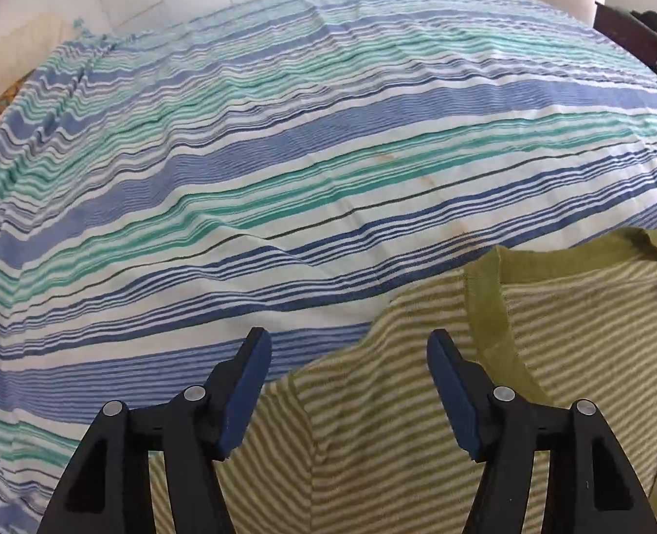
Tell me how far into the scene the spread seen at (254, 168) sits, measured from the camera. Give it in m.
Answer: 0.242
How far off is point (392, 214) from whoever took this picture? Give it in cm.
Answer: 19.1
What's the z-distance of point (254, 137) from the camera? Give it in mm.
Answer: 266
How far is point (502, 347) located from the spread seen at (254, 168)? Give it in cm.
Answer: 22.7
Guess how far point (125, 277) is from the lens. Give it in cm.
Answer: 21.2
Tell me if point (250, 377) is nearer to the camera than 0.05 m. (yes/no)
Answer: no
